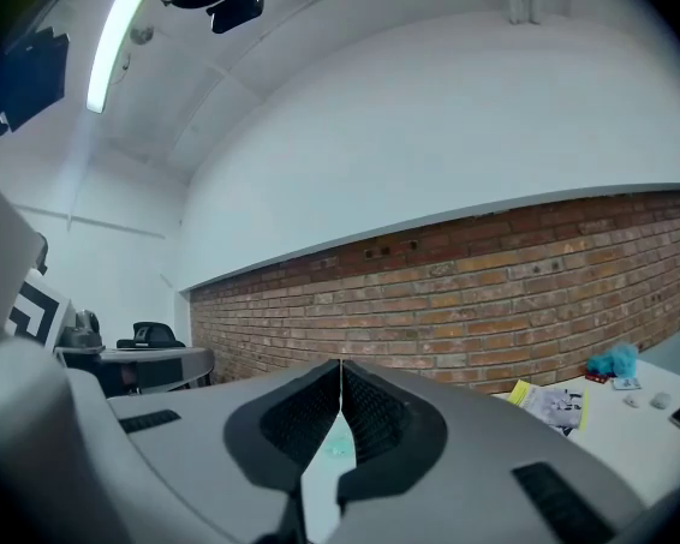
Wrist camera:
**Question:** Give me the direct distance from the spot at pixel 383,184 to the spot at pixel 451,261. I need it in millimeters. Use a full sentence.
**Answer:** The Euclidean distance from the spot at pixel 383,184 to the spot at pixel 451,261 measures 386 millimeters.

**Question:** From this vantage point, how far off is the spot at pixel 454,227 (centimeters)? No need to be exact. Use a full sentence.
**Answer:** From the lens, the spot at pixel 454,227 is about 62 centimeters away.

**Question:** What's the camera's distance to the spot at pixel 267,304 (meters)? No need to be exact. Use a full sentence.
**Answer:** The range from the camera to the spot at pixel 267,304 is 1.10 meters.

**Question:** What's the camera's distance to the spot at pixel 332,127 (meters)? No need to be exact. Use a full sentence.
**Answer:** The estimated depth of the spot at pixel 332,127 from the camera is 0.81 meters.

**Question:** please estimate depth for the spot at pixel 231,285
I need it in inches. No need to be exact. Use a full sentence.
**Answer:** The spot at pixel 231,285 is at a depth of 53 inches.

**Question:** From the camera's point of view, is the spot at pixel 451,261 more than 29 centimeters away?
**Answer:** Yes

